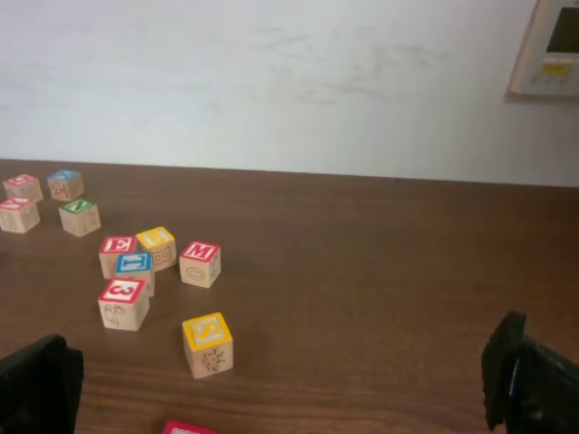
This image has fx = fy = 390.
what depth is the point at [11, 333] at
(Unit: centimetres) approximately 30.3 cm
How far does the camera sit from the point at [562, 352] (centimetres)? approximately 33.7 cm
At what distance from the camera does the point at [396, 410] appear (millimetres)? approximately 276 mm
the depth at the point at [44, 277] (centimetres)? approximately 36.4 cm
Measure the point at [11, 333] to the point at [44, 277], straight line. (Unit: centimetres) approximately 7.2 cm
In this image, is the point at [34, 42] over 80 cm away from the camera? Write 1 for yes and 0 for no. 0
